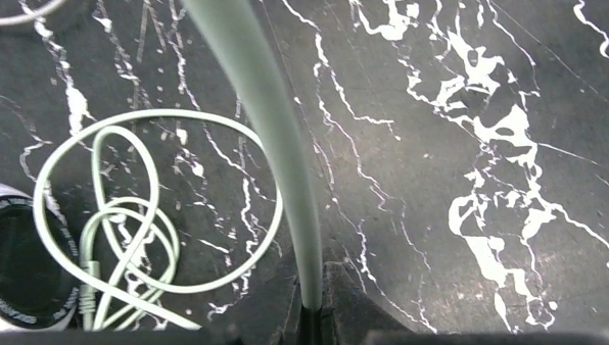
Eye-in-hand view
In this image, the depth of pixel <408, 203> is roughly 23.7 centimetres.
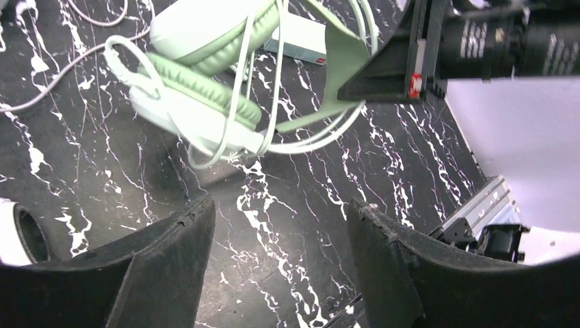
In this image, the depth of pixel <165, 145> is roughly 37.2 centimetres.
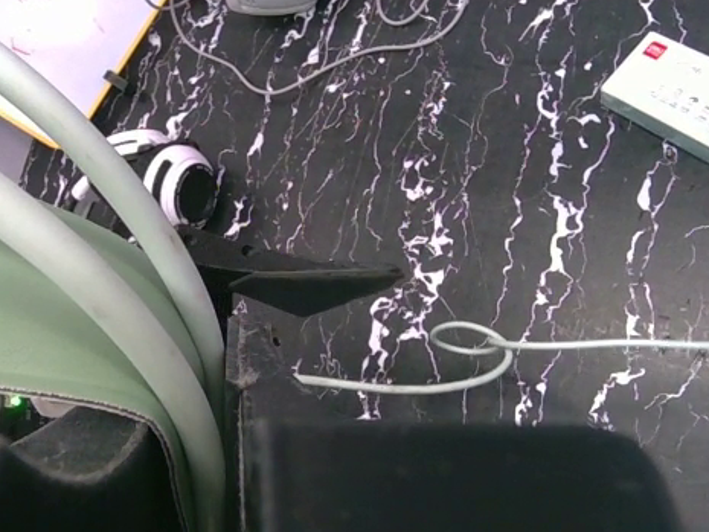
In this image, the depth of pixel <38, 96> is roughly 9.4 centimetres.
